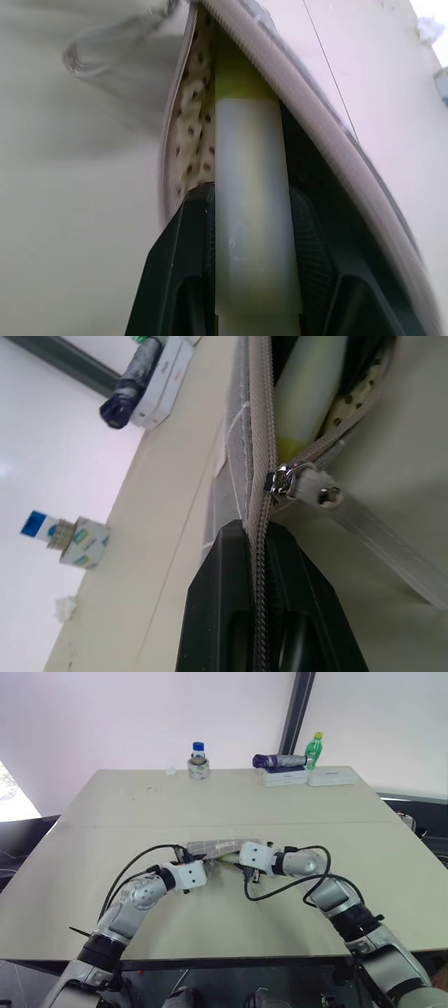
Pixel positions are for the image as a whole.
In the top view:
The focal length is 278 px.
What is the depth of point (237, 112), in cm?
8.5
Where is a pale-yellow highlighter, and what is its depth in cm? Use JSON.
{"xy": [250, 237], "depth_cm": 7.0}
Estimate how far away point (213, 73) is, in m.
0.097
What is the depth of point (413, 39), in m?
0.504
